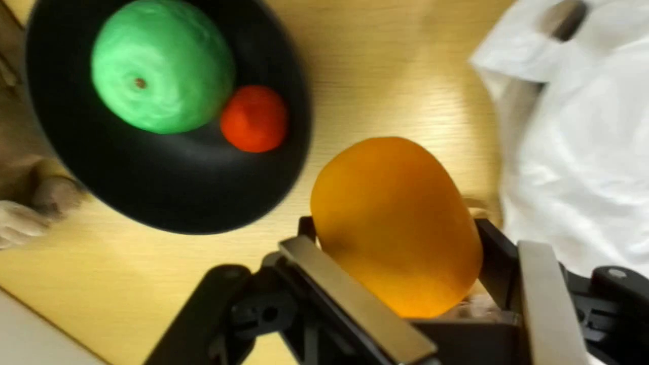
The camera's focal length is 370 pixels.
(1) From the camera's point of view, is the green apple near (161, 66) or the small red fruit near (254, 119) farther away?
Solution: The small red fruit is farther.
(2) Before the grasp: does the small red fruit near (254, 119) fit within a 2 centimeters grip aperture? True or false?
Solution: false
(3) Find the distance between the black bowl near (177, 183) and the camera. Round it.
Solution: 29 centimeters or so.
